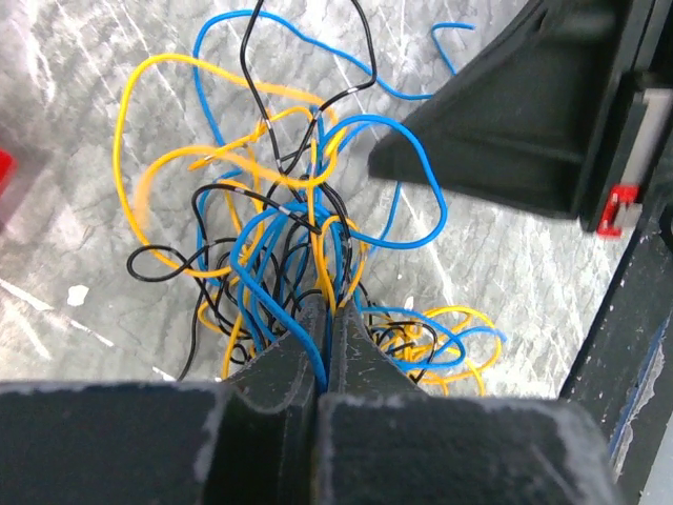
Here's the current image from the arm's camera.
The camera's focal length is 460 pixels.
Q1. I need to know: is the spot at pixel (624,392) nearer the camera than the spot at pixel (672,32) is?
A1. nope

Q2. Let me know the depth of the spot at pixel (36,243). In inches, please.
A2. 6.1 in

Q3. Please compute the straight-line distance between the spot at pixel (36,243) and the spot at pixel (6,47). In inches, please.
A3. 2.5 in

Q4. Depth difference? the spot at pixel (222,216) vs. the spot at pixel (599,120). In inches, please.
A4. 2.0 in

